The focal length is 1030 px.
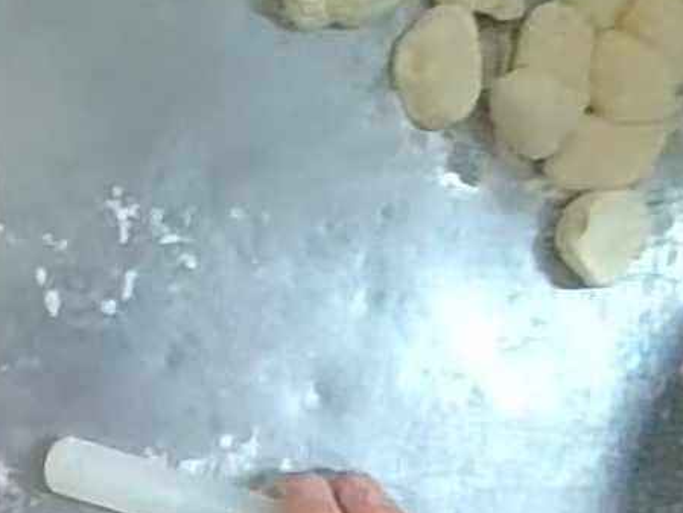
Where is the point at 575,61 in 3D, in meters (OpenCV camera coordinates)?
(0.103, -0.089, 0.499)

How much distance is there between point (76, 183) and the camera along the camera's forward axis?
1.522 feet

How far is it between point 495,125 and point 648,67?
0.069 metres

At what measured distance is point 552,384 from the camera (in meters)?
0.520

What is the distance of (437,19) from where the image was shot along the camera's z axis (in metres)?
0.488

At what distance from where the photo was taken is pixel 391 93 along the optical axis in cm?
49.3

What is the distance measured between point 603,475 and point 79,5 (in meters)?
0.331

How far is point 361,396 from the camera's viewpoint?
50.0cm

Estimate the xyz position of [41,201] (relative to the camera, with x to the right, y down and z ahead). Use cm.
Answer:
(-13.8, -2.5, 46.0)

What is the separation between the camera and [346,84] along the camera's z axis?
19.30 inches

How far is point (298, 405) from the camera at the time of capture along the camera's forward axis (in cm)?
49.1

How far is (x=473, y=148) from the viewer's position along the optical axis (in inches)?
19.93

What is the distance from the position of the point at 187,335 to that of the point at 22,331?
7.8 centimetres

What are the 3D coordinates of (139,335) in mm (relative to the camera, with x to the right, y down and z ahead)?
(-94, 37, 473)

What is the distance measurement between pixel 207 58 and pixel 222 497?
20.4 centimetres

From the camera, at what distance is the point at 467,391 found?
20.21 inches

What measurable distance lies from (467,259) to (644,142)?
3.66 inches

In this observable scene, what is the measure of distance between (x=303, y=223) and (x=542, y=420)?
0.482ft
